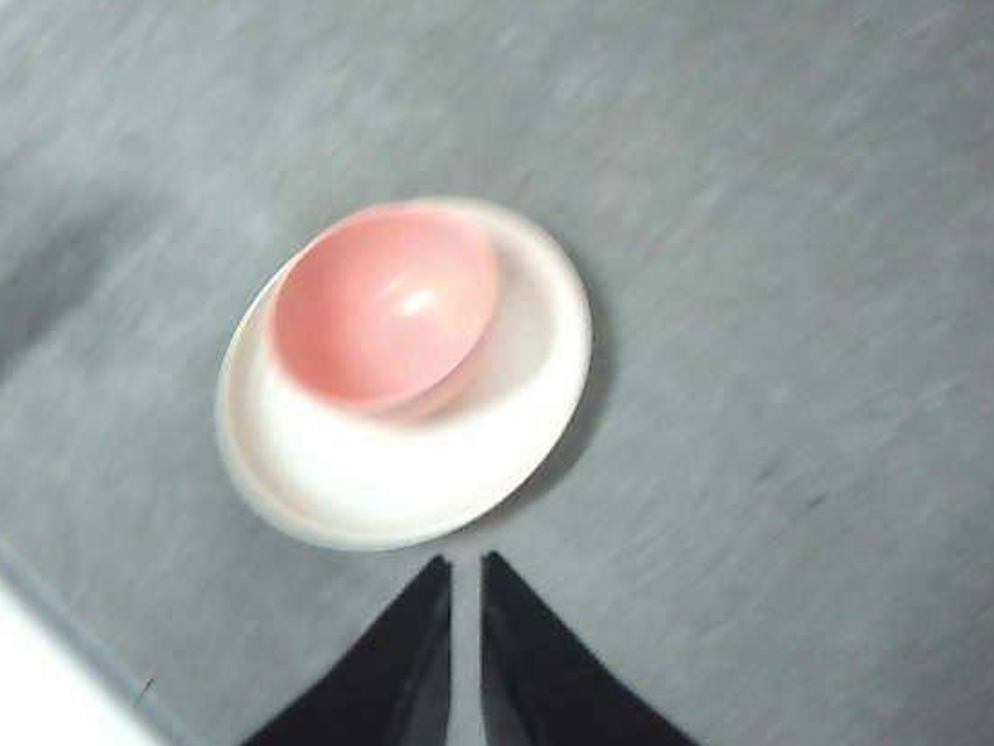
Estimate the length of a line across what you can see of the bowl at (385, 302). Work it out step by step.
True size ≈ 11.5 cm
Edges: (348, 408), (417, 203)
Size in the image = √((417 − 348)² + (408 − 203)²) = 216 px
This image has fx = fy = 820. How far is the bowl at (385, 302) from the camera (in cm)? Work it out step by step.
Depth = focal length × true size / size in the image = 820 × 11.5 / 216 = 43.7 cm
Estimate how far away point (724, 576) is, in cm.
36.8
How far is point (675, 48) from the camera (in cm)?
52.8
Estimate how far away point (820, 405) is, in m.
0.395
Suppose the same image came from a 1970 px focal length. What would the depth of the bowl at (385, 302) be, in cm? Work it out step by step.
Depth = focal length × true size / size in the image = 1970 × 11.5 / 216 = 104.9 cm
